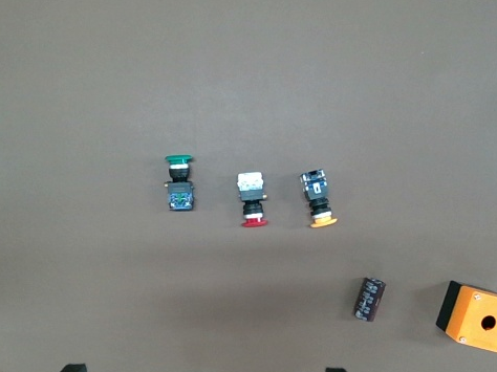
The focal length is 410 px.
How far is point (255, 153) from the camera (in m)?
0.598
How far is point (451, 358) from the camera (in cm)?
64.0
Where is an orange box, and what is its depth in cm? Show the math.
Pixel: (477, 316)
Opposite edges: (468, 344), (486, 291)
Size in the image = √((486 - 468)² + (344 - 291)²) = 56 px
Real size ≈ 8.0 cm
Distance from the camera = focal length × real size / size in the image = 410 × 8.0 / 56 = 58.6 cm
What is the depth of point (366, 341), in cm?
63.7
